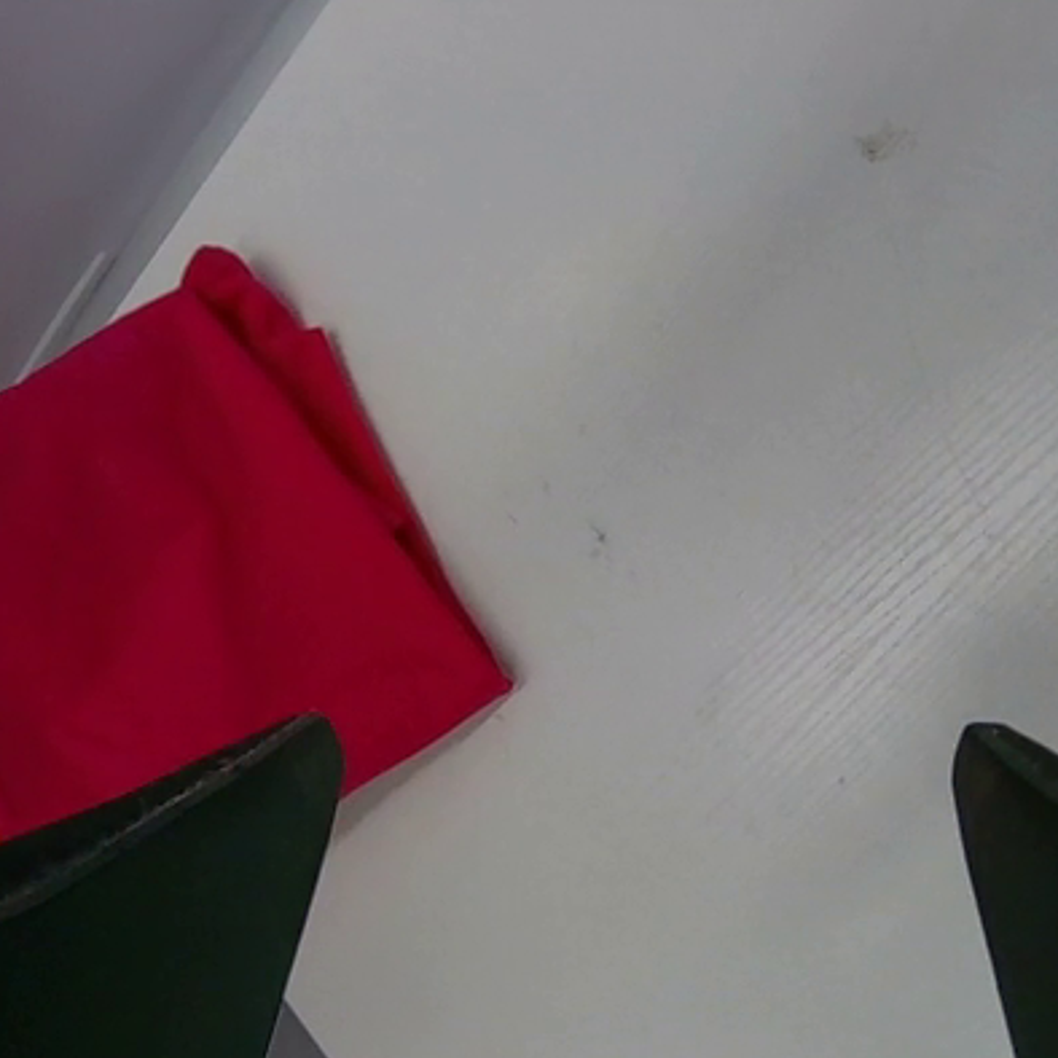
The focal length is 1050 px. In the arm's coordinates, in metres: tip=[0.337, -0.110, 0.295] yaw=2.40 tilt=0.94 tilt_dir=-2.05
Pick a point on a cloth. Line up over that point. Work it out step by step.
Cloth: pixel (162, 551)
Where the gripper would land: (913, 672)
Error right in the image: about -0.296 m
Error up in the image: about 0.048 m
Image right, in the arm's axes = (cos(yaw), sin(yaw)) = (cos(2.40), sin(2.40)) = (-0.737, 0.675)
Image up, in the arm's axes = (-sin(yaw), cos(yaw)) = (-0.675, -0.737)
Move = error right * image right + error up * image up = -0.296 * (-0.737, 0.675) + 0.048 * (-0.675, -0.737) = (0.186, -0.235) m
Target = tip + move = (0.337, -0.110) + (0.186, -0.235) = (0.523, -0.345) m
Distance to move = sqrt(0.186^2 + (-0.235)^2) = 0.300 m
Lined up to begin with (within 0.02 m)? 0.300 >= 0.02, so no
